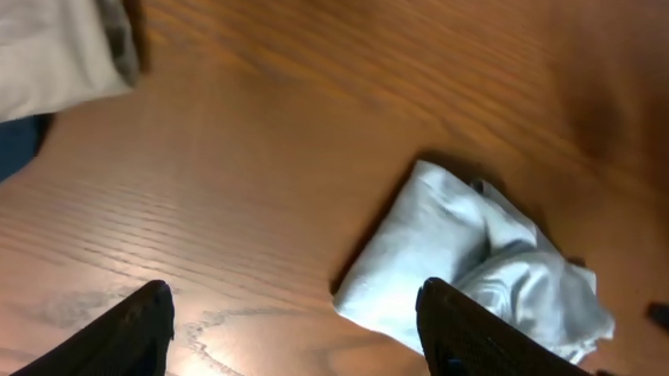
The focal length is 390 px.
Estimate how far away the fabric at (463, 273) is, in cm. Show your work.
Actual size ≈ 17.9 cm
Edge pixels: (378, 231), (596, 340)
Size in the image = √((596 − 378)² + (340 − 231)²) = 244 px
Depth = focal length × actual size ÷ size in the image = 390 × 17.9 ÷ 244 = 28.6 cm
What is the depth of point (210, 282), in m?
0.31
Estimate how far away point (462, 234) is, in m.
0.30
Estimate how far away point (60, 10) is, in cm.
20.9
